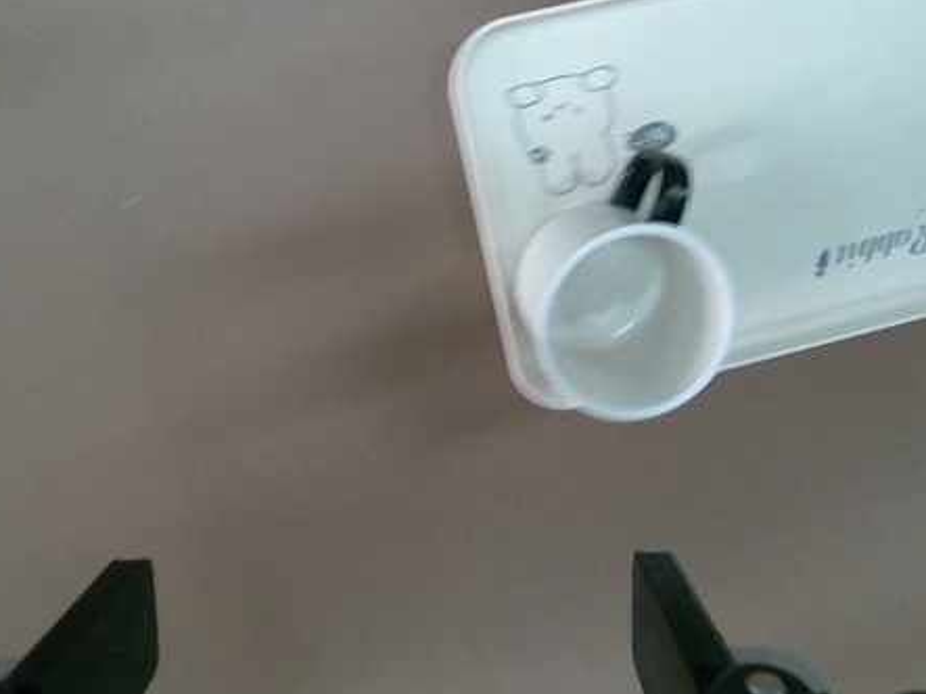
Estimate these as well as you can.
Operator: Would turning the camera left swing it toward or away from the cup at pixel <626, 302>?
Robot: Away from
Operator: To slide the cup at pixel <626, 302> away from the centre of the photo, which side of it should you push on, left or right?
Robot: Left
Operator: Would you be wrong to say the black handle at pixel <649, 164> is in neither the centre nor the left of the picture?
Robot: No
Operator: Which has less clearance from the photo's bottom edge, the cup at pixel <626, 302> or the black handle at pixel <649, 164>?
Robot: The cup
